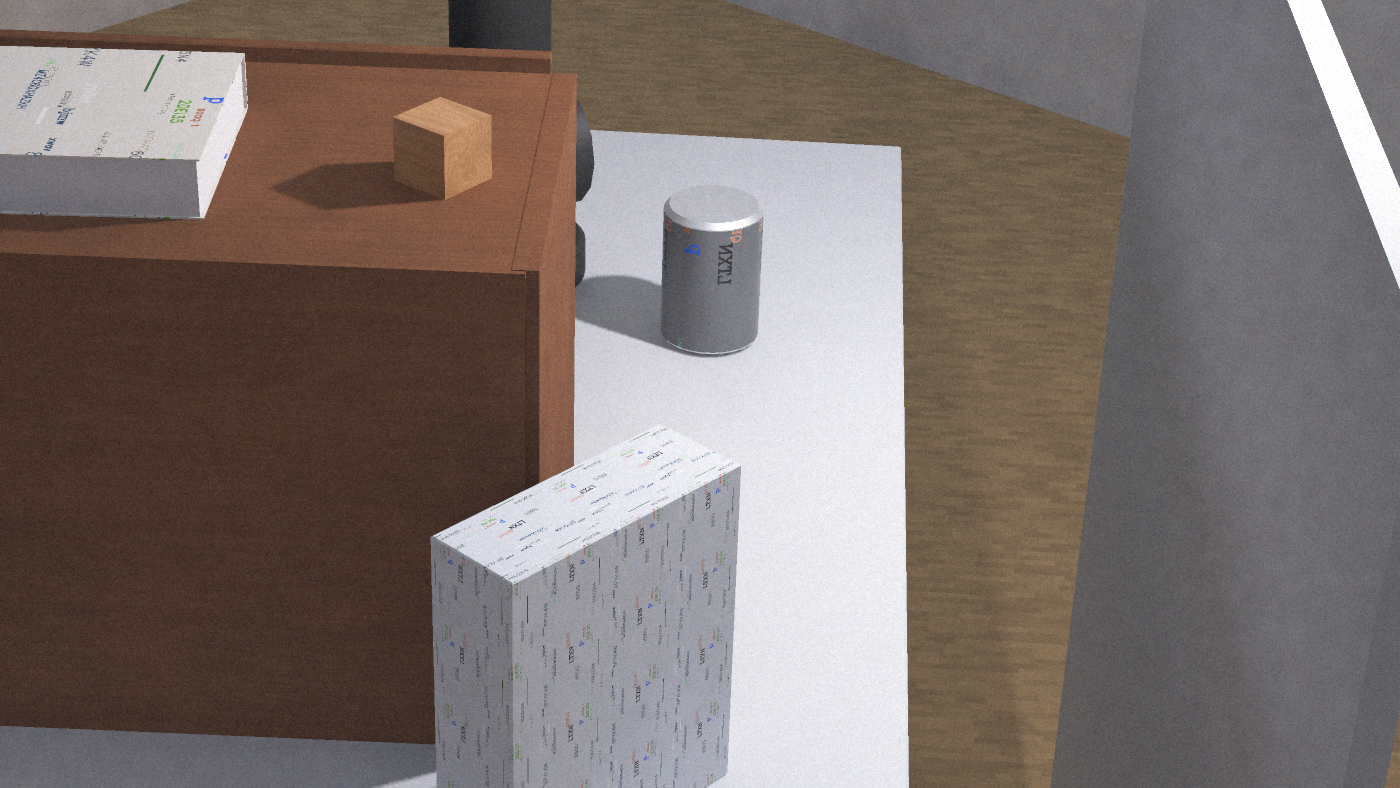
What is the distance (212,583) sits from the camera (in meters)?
1.436

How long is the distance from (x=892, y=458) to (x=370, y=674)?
47.2 centimetres

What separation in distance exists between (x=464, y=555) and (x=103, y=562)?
262mm

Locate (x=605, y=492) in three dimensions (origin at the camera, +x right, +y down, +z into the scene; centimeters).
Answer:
(-5.0, 5.2, 133.9)

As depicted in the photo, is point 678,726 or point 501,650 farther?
point 678,726

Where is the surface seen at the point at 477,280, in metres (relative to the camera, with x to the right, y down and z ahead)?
(-0.117, -0.059, 1.337)

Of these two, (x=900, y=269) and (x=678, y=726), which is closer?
(x=678, y=726)

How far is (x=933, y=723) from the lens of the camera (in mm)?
3014

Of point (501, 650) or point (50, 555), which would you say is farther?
point (50, 555)

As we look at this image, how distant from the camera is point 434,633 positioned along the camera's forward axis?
4.350 ft

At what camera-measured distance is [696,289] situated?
1.880m

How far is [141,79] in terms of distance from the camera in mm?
1455

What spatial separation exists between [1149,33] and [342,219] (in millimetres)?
990

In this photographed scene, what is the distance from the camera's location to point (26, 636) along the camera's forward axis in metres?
1.457

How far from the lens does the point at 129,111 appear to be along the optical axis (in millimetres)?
1415

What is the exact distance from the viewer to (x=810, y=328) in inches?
76.91

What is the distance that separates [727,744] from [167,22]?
3.699 meters
